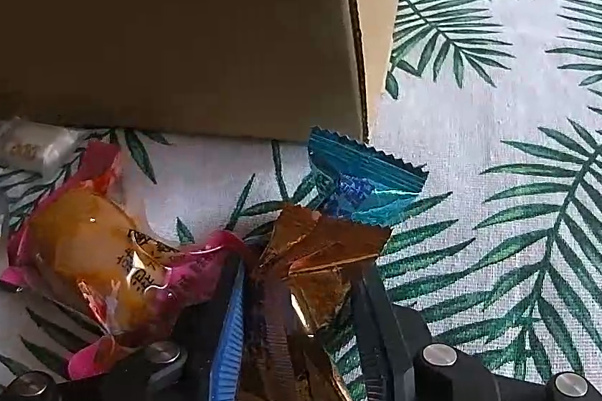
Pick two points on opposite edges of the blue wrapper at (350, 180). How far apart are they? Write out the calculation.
Real size ≈ 3.4 cm
Edges: (310, 163), (413, 207)
Size in pixels = √((413 - 310)² + (207 - 163)²) = 112 px
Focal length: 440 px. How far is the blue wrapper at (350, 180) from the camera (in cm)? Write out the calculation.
Depth = focal length × real size / size in pixels = 440 × 3.4 / 112 = 13.4 cm
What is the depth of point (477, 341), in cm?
11.1
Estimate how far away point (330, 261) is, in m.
0.102
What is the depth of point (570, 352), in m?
0.101
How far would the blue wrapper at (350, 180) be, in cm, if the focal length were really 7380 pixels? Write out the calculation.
Depth = focal length × real size / size in pixels = 7380 × 3.4 / 112 = 224.0 cm
